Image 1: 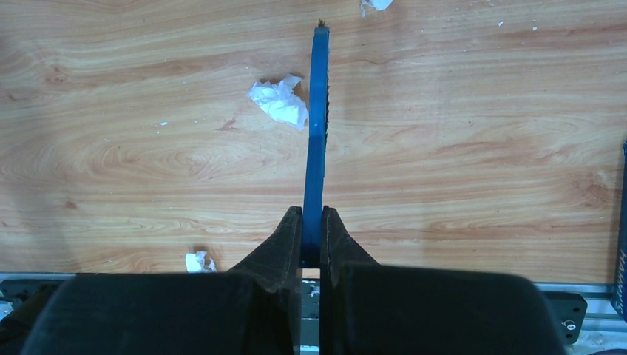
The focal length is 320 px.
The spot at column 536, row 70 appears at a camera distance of 10.3 inches.
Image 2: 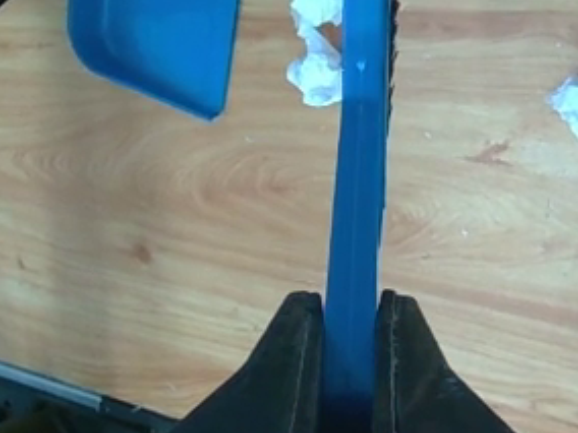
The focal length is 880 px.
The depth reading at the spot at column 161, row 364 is 23.8 inches.
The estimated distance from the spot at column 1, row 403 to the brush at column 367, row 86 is 24.8 inches.
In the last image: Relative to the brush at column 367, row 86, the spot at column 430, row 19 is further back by 10.5 inches.
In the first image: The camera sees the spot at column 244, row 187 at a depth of 14.1 inches.
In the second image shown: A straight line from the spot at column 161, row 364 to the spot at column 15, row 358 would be 6.4 inches long.
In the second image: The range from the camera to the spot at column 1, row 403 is 28.2 inches.
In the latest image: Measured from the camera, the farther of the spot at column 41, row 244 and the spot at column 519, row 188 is the spot at column 41, row 244.
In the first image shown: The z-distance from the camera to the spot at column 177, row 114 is 13.1 inches.
